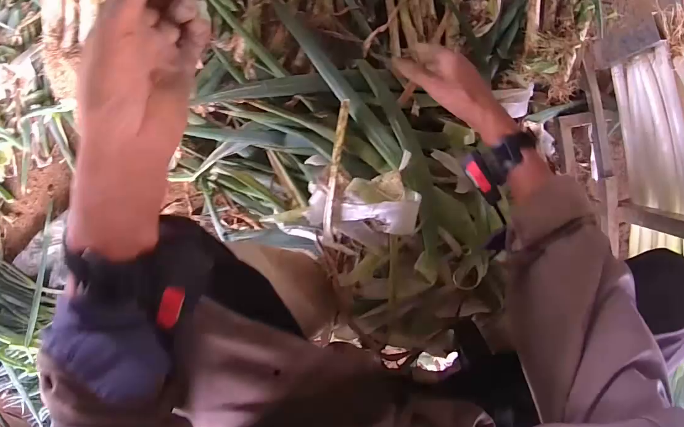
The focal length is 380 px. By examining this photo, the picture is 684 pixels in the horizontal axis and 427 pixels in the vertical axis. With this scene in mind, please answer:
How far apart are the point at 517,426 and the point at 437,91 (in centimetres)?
42.8

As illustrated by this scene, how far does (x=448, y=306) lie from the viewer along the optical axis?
1.808 ft

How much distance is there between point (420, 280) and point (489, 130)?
22.6cm

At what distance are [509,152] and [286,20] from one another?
1.427ft

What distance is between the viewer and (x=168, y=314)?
0.769ft

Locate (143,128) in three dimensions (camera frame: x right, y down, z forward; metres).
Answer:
(-0.115, -0.048, 0.195)

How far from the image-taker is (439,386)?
1.342ft

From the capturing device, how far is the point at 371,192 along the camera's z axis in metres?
0.53

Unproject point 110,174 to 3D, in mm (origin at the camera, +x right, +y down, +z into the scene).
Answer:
(-133, -20, 189)

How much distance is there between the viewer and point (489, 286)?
22.01 inches

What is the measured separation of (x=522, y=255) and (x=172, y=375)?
0.34m

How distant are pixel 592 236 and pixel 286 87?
0.49m

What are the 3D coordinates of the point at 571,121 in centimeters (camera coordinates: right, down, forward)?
(50.2, -17.8, 69.3)

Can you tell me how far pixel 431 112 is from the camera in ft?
1.98

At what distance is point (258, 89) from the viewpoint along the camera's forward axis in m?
0.57

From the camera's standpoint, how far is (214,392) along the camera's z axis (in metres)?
0.33

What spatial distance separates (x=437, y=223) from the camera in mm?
524
